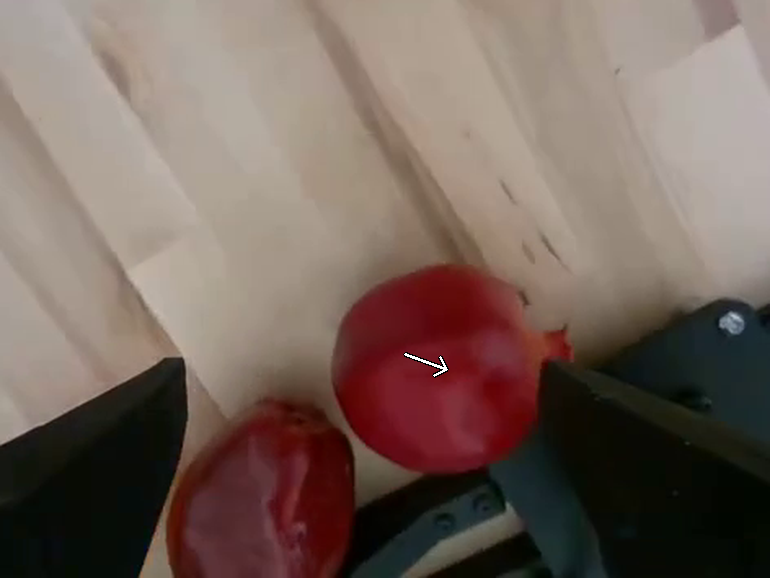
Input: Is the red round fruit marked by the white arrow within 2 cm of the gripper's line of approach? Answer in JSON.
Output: {"value": false}
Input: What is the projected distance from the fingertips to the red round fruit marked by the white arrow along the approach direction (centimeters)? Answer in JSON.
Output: {"value_cm": 5.6}
